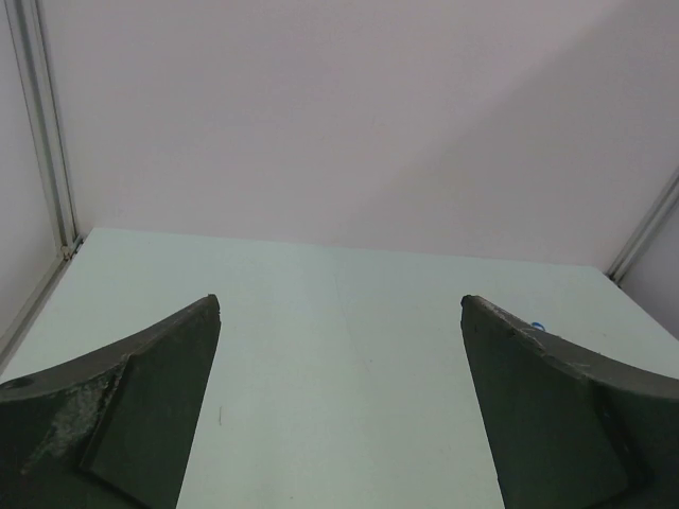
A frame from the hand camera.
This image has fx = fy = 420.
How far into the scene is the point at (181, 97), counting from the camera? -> About 25.2 in from the camera.
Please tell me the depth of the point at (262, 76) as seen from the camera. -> The depth is 25.2 in.
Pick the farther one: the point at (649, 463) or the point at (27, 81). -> The point at (27, 81) sits farther back.
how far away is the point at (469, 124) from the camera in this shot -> Estimated at 29.1 in.
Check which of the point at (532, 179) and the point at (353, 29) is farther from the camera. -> The point at (532, 179) is more distant.
